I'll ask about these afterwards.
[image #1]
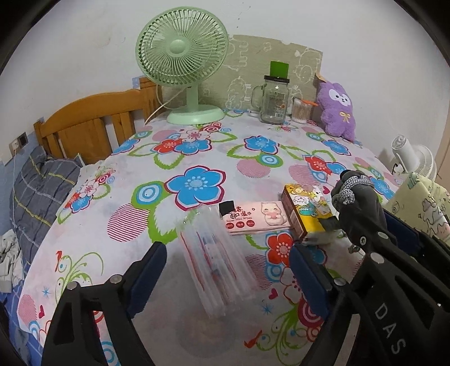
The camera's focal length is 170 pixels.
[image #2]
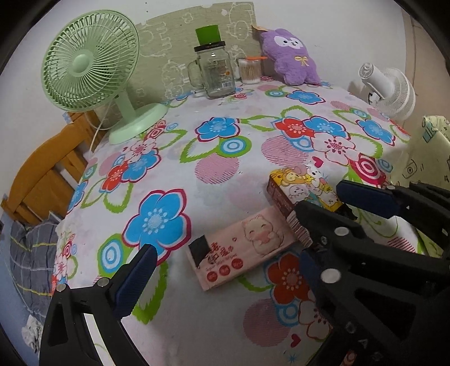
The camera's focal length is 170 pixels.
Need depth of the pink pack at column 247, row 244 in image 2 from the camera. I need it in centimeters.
12.9 cm
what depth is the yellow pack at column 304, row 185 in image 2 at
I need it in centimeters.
13.3 cm
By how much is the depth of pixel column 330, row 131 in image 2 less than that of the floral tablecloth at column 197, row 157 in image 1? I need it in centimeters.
7.6 cm
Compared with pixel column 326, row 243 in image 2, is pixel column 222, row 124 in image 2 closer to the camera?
no
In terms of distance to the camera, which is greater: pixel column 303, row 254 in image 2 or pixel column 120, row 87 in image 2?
pixel column 120, row 87 in image 2
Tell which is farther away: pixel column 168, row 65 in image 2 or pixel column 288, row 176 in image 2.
pixel column 168, row 65 in image 2
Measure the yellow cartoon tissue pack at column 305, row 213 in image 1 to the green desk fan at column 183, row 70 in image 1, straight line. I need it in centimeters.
37.4 cm
